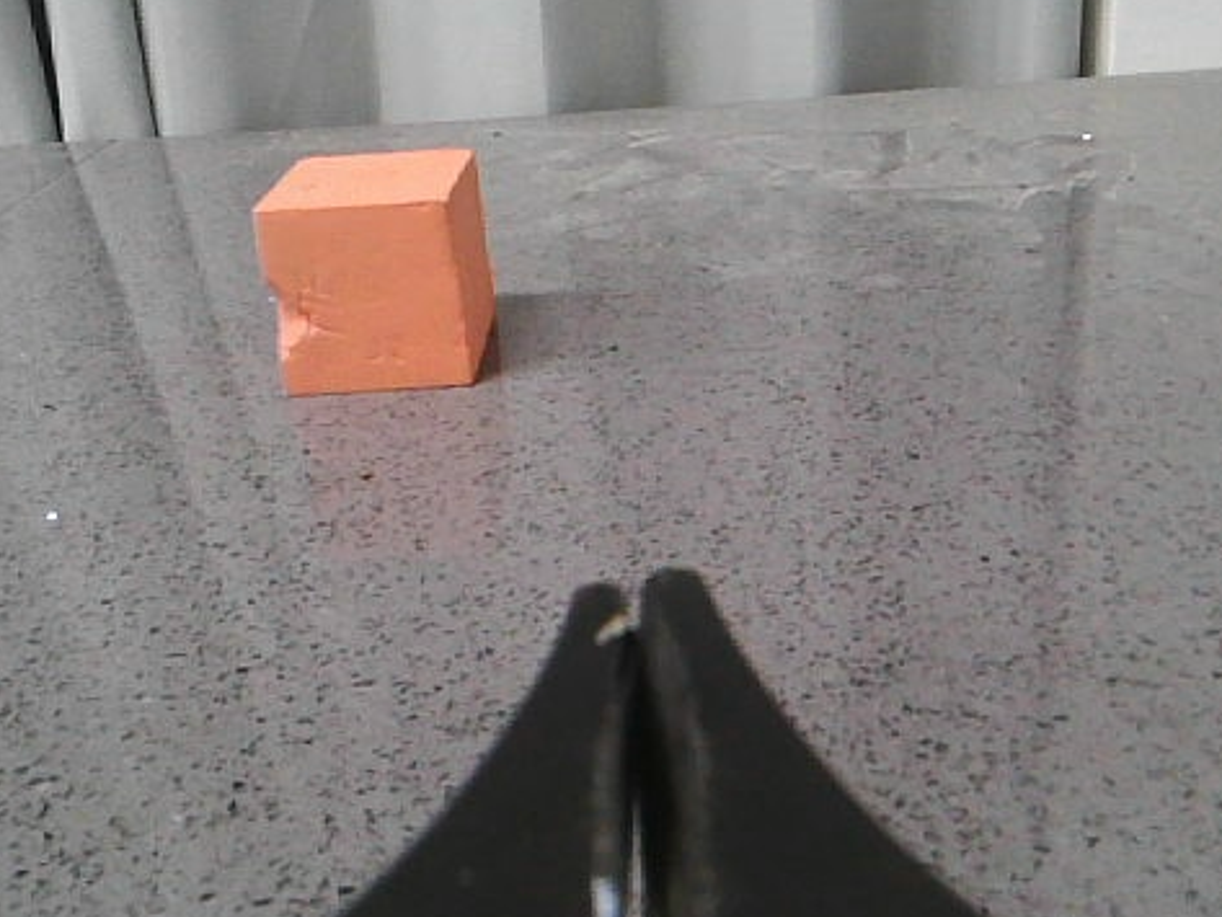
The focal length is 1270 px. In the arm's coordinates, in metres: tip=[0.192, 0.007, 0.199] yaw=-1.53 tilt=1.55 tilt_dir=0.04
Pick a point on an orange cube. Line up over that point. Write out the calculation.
Orange cube: at (375, 272)
Spot straight below the gripper: below the picture
Offset right in the picture ≈ -0.088 m
Offset up in the picture ≈ 0.266 m
Picture right, in the arm's axes = (cos(yaw), sin(yaw)) = (cos(-1.53), sin(-1.53)) = (0.041, -0.999)
Picture up, in the arm's axes = (-sin(yaw), cos(yaw)) = (0.999, 0.041)
Move = offset right × picture right + offset up × picture up = -0.088 × (0.041, -0.999) + 0.266 × (0.999, 0.041) = (0.262, 0.099) m
Goal = tip + move = (0.192, 0.007) + (0.262, 0.099) = (0.454, 0.106) m
Length of the move = √(0.262² + 0.099²) = 0.280 m
Lined up before the move (within 0.02 m)? 0.280 ≥ 0.02, so no
